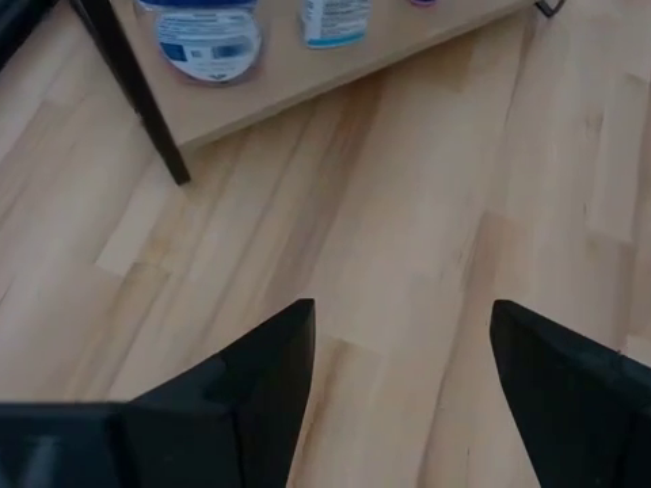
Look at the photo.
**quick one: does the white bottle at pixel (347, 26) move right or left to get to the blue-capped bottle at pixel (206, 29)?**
Left

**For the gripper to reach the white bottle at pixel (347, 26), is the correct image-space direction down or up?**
Up

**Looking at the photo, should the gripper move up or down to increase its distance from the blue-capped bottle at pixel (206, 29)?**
Down

